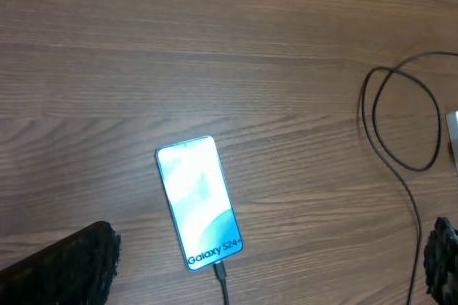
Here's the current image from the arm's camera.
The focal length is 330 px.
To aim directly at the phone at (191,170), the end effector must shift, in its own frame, down.
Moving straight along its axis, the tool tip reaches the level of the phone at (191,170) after 279 mm.
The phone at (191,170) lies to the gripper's left.
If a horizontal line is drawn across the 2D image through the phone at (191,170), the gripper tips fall below it.
